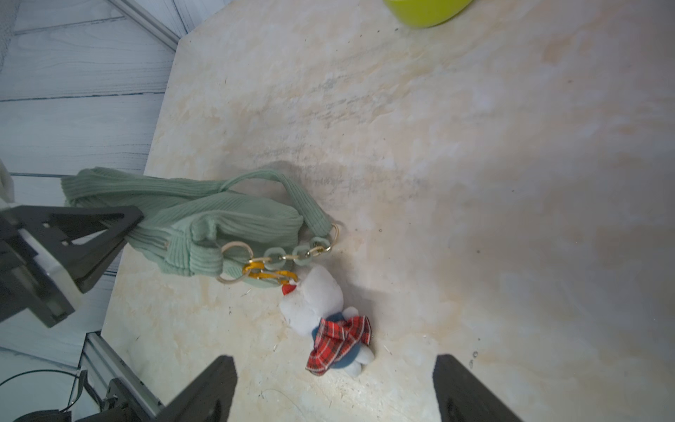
How far away from the fingertips is the gold clasp located at (268, 273)? Answer in a sentence.
That's about 137 mm.

How far away from the fingertips is the red plaid skirt located at (339, 343)? Answer in a sentence.
That's about 97 mm.

